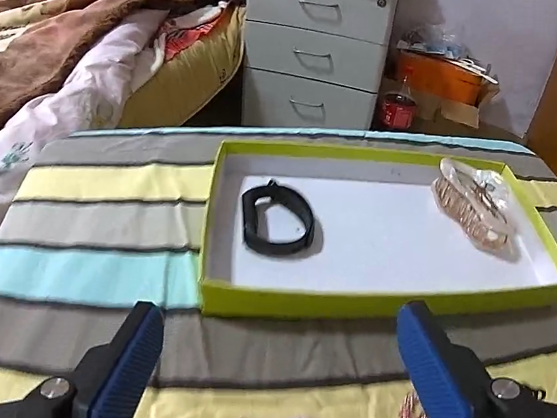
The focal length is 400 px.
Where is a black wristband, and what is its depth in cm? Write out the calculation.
Location: (289, 198)
Opposite edges: (242, 219), (313, 216)
Size in the image = sqrt((313 - 242)^2 + (219 - 216)^2) = 71 px
Real size: about 5.3 cm
Distance = focal length * real size / size in the image = 400 * 5.3 / 71 = 29.9 cm
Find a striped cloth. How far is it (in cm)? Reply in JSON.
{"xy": [101, 227], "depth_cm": 29.0}
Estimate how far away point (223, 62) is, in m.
0.998
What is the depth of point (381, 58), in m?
0.960
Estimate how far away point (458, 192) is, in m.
0.310
